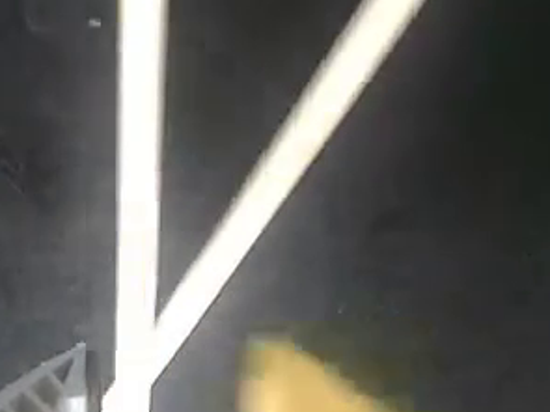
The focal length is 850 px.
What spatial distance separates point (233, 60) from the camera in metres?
0.137

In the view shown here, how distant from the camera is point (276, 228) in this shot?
0.153 metres

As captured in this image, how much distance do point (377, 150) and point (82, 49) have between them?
0.173 feet

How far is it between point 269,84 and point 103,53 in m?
0.027

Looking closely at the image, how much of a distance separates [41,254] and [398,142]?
0.212 feet

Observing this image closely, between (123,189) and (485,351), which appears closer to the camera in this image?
(123,189)

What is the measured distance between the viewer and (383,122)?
147 millimetres

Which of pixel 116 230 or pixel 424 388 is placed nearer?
pixel 116 230

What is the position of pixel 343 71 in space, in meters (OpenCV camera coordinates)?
(0.011, -0.022, 0.142)

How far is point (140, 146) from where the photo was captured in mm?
140

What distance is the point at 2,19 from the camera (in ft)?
0.421

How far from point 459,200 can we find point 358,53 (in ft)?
0.113

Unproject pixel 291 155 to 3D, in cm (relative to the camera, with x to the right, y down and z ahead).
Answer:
(0.3, -0.9, 14.7)

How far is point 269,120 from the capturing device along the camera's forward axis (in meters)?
0.143

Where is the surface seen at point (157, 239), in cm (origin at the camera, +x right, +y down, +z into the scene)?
(-2.1, 0.6, 14.9)

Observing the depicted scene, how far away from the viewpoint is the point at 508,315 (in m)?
0.170

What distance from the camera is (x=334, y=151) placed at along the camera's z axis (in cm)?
14.8

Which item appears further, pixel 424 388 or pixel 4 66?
pixel 424 388

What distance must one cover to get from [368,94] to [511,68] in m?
0.024

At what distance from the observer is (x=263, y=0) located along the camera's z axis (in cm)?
13.4

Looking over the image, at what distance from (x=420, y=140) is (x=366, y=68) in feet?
0.056
